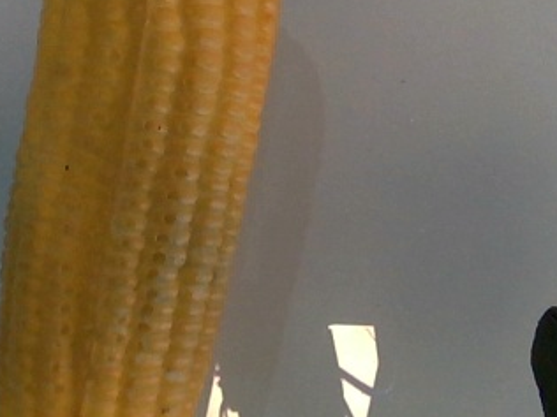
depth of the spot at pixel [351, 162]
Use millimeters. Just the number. 184
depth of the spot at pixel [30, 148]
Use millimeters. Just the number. 137
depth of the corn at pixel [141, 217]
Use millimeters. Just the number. 130
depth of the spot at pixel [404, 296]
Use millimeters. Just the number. 186
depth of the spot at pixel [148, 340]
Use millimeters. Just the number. 133
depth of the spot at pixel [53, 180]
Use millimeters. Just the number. 134
